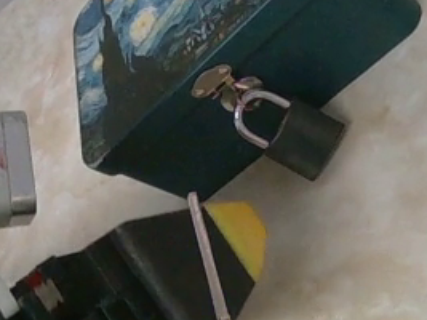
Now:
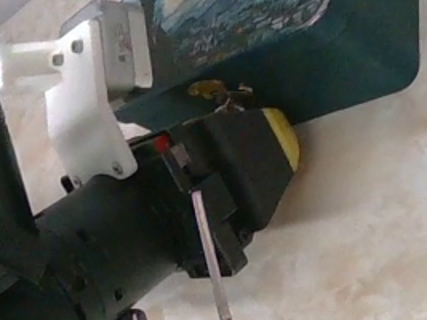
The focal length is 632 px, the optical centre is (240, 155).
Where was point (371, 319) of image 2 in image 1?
[325, 317]
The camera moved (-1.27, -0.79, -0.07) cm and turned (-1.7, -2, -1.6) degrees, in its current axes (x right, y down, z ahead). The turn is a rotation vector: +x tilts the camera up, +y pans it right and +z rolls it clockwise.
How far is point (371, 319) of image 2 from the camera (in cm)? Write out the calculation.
In image 1: (325, 317)
Lens distortion: small
Corrected for the turn = (325, 317) rotated by (1.7, 2, 1.6) degrees = (343, 301)
Shift in x = 343 - 371 = -28 px
Pixels from centre = 343 - 240 = 103 px
Depth = (focal length * move right - pixels from centre * move ahead) / shift = (632 * (-1.27) - 103 * (-0.07)) / (-28) = (-802.64 - (-7.21)) / (-28) = -795.43 / (-28) = 28.4 cm
